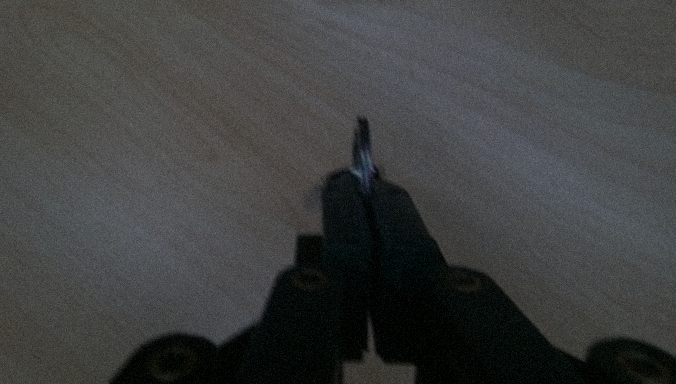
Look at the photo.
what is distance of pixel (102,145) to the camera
18.8 cm, roughly.
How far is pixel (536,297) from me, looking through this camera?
16.8 cm.
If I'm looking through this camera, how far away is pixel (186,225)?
Maybe 18.1 cm.
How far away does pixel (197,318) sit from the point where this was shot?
It's about 17.5 cm away.
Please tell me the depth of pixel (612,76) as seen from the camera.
Roughly 17.7 cm from the viewpoint.
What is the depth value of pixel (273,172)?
Looks like 18.1 cm.
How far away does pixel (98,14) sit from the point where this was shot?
19.6 cm, roughly.
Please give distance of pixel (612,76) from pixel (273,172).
14.6 cm
